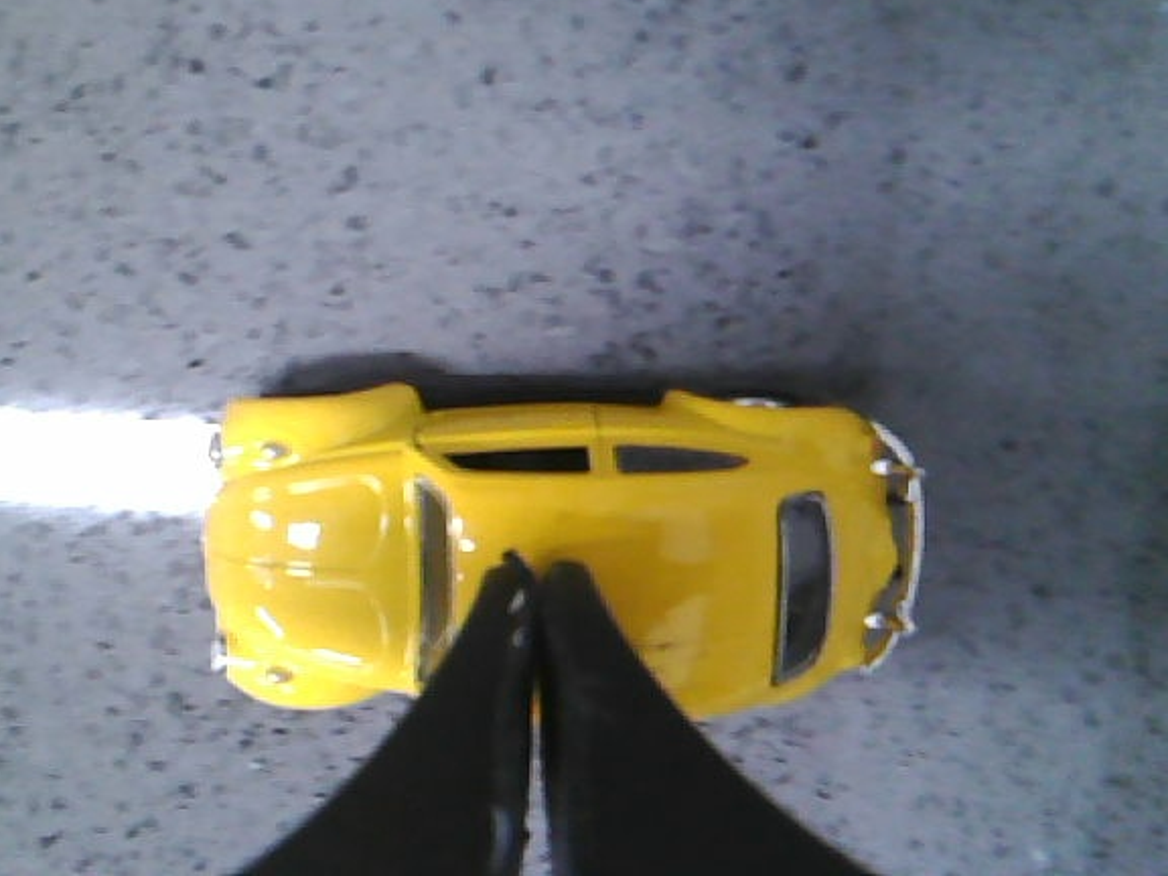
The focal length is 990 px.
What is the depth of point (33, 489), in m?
0.164
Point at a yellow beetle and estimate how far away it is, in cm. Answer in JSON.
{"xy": [745, 532], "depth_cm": 13.3}
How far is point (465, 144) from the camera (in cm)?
15.9
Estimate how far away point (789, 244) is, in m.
0.161
